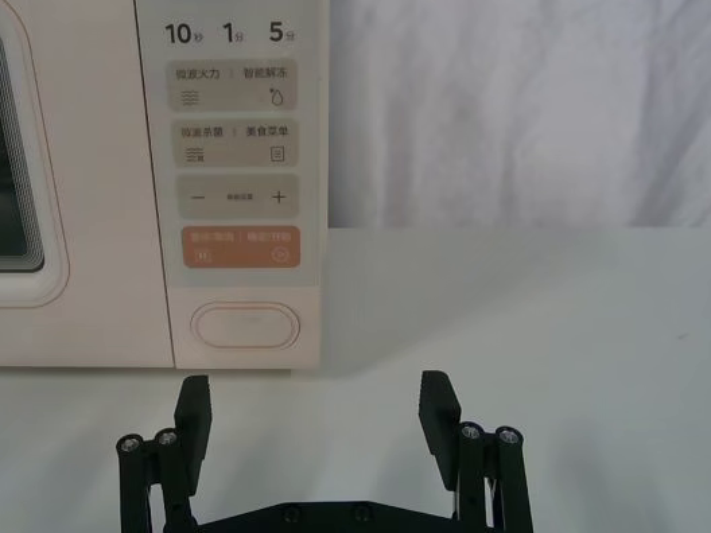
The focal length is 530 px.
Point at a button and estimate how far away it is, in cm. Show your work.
Pixel: (224, 325)
Edges: (191, 325), (299, 325)
Size in pixels = 299 - 191 = 108 px
Real size ~ 5.7 cm
Depth = focal length * real size / size in pixels = 530 * 5.7 / 108 = 28.0 cm
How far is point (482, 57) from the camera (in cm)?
53.0
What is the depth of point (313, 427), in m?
0.27
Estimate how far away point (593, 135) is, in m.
0.55
